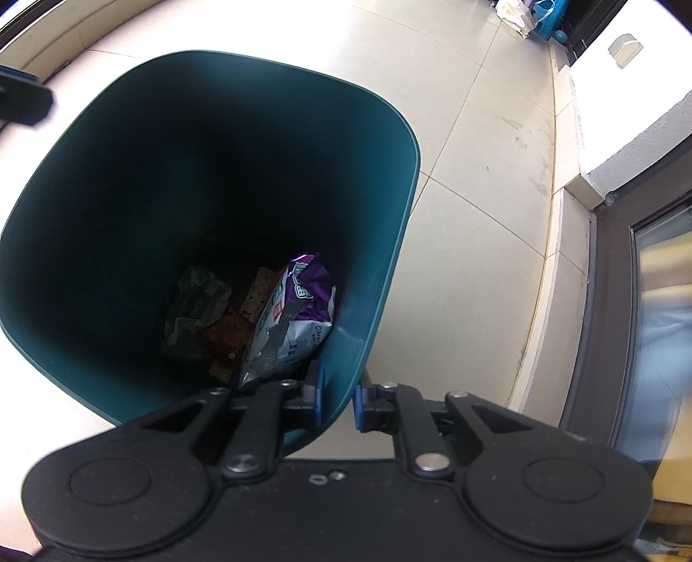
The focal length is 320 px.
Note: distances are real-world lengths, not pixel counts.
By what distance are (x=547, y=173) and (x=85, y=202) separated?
32.13 inches

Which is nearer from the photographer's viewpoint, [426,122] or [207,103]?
[207,103]

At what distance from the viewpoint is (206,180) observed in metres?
0.26

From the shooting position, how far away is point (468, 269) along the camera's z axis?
0.48 meters

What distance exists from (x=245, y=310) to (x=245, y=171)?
0.527 feet

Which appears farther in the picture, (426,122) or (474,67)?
(474,67)

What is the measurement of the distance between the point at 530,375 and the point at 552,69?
4.174 ft

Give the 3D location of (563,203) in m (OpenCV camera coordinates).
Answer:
(0.447, -0.190, 0.530)

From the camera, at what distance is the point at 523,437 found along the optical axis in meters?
0.06

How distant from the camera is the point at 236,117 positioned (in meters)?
0.19

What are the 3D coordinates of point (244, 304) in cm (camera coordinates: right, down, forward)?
(-11.6, 0.9, 35.2)

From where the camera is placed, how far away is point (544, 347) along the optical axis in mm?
429

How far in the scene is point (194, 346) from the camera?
330 mm

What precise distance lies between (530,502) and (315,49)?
79.5 cm

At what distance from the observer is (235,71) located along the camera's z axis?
0.469 feet

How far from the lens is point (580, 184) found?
0.51m

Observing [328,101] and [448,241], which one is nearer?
[328,101]

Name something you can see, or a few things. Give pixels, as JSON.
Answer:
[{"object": "purple-and-white snack bag", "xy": [289, 320]}]
